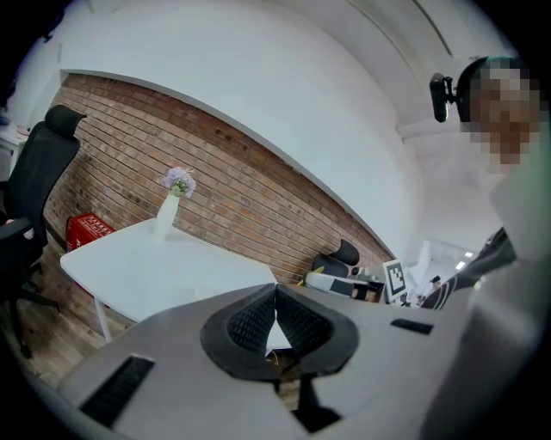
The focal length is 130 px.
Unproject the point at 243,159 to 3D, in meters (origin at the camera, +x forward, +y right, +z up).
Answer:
(0.749, -0.203, 0.375)

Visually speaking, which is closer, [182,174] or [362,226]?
[182,174]

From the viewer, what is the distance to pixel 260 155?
77.9cm

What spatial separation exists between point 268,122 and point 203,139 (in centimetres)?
39.3

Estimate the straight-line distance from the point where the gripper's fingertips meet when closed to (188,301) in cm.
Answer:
37.9

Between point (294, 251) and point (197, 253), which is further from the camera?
point (294, 251)

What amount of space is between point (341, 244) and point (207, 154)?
3.654 feet

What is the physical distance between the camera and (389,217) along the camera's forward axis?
4.041ft

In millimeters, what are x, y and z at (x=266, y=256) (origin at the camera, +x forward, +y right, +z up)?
(926, -70, -269)

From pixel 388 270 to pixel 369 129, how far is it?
1.350 m

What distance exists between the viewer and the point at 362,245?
1.332m

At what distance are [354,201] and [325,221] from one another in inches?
11.38

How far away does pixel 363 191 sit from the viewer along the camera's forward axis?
3.188ft

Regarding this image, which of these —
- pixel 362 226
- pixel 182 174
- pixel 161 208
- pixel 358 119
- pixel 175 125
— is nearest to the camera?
pixel 182 174

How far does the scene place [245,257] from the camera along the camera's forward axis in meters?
0.870

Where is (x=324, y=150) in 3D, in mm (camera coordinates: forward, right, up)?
(771, 316, 457)

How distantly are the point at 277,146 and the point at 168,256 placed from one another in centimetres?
75.0

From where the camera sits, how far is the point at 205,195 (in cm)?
71.1

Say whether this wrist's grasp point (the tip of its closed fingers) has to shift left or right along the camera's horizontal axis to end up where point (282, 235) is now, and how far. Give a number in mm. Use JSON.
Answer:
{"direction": "right", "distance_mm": 41}

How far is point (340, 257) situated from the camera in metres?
0.943

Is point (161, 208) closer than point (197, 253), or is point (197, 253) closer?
point (161, 208)

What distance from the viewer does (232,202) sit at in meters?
0.776

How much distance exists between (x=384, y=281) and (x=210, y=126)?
1.002 metres

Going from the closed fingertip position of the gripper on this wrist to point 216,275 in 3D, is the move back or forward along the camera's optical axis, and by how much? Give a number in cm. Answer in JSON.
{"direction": "forward", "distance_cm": 40.1}

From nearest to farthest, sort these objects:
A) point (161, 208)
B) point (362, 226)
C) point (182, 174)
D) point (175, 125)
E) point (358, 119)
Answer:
point (182, 174), point (161, 208), point (175, 125), point (358, 119), point (362, 226)

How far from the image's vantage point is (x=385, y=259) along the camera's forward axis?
1.669 metres

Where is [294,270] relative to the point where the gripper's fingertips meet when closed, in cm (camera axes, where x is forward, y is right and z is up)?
(92.8, 14.8, -36.9)
